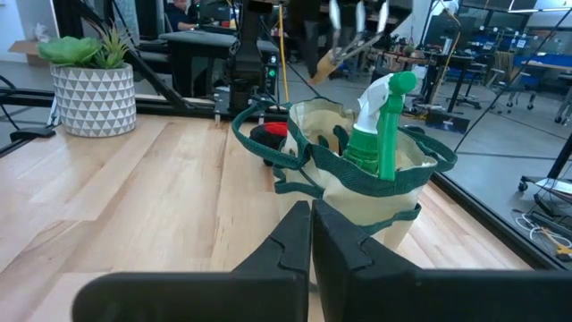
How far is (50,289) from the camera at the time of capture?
0.25 m

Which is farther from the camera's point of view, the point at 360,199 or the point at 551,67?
the point at 551,67

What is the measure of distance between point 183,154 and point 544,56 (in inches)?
293.63

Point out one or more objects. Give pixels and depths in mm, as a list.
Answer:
- bag (347, 202): 236 mm

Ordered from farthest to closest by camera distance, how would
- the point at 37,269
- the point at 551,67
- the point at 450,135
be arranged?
the point at 551,67, the point at 450,135, the point at 37,269

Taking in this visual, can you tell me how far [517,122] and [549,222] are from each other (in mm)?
3747

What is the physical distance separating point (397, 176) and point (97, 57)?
555 mm

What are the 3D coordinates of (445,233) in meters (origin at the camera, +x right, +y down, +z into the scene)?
(0.226, 0.099, 0.403)

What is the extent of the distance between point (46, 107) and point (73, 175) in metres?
0.39

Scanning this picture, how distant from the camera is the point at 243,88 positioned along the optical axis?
2.289 ft

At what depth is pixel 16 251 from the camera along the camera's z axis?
0.935ft

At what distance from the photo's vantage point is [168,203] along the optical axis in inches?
15.26

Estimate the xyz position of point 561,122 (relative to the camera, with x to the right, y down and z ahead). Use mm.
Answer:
(5016, -715, 5195)

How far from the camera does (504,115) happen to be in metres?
5.27

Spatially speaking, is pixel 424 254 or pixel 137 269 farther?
pixel 424 254

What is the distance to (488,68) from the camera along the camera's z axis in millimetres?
5363

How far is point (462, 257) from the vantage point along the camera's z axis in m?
0.36

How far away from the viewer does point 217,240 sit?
33.5 cm
